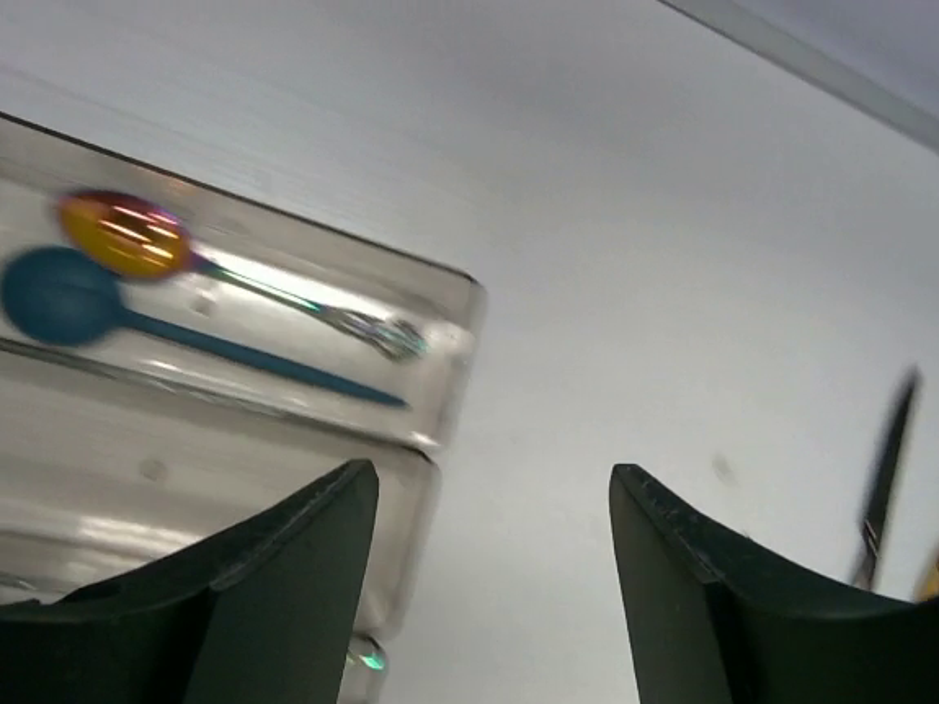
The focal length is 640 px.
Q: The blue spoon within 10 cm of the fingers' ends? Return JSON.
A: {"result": false}
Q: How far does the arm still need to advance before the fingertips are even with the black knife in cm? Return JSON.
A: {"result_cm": 14.0}
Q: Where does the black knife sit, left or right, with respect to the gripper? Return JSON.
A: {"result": "right"}
